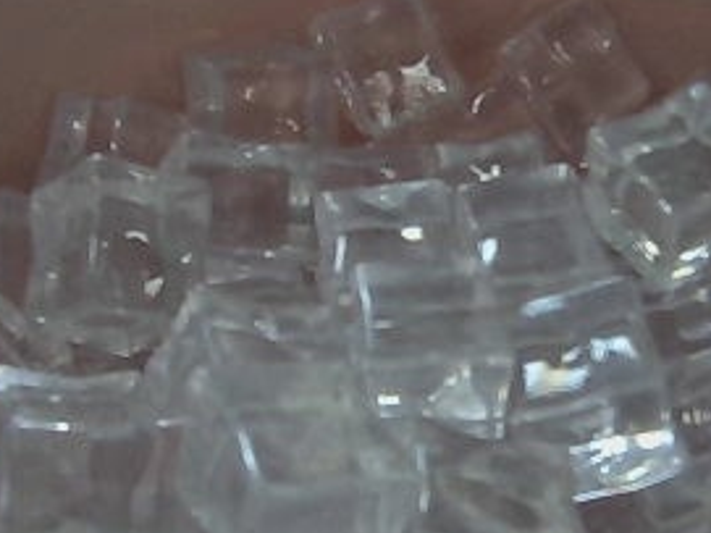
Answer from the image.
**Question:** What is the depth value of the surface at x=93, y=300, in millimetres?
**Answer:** roughly 187 millimetres

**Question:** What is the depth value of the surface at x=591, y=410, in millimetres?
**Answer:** roughly 176 millimetres

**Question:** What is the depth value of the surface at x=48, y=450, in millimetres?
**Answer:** roughly 162 millimetres

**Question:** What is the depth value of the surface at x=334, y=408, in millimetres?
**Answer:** roughly 165 millimetres

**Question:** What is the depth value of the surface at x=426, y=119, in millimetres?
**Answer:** roughly 233 millimetres

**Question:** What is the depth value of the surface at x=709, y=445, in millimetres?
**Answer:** roughly 178 millimetres

